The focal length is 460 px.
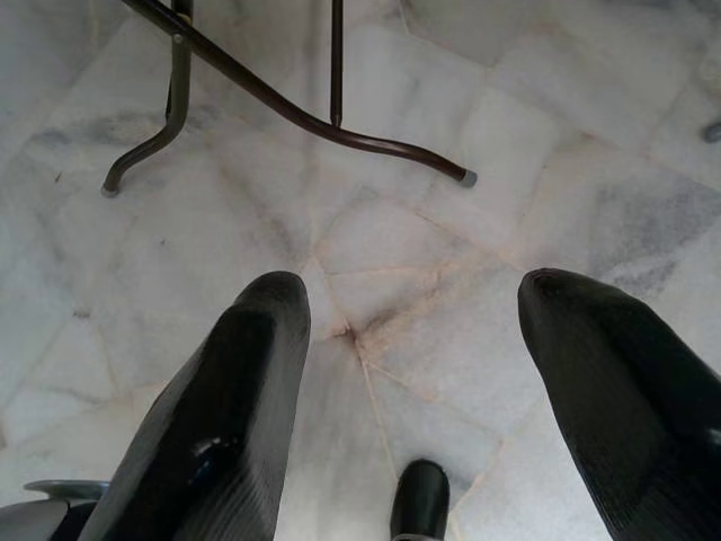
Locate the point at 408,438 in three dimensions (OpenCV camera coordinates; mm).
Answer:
(66, 239, 634)

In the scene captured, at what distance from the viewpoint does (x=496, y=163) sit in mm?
738

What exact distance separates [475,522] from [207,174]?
0.695m

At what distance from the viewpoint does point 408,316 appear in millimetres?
685

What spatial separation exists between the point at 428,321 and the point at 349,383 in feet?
0.485

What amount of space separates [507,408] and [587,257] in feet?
0.833

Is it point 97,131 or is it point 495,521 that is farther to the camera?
point 97,131

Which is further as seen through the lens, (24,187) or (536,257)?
(24,187)

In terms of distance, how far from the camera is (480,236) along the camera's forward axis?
70.5 centimetres

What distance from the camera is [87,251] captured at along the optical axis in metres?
0.812

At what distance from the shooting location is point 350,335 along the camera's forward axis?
688 millimetres

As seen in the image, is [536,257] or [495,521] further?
[536,257]

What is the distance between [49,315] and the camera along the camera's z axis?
31.03 inches

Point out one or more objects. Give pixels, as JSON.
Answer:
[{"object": "tiled floor", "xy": [541, 135]}]

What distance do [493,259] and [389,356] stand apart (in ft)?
0.708

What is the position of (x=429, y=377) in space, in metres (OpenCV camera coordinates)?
(0.099, 0.158, 0.654)

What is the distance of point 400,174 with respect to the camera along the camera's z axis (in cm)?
75.2

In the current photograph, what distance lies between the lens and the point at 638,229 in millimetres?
678
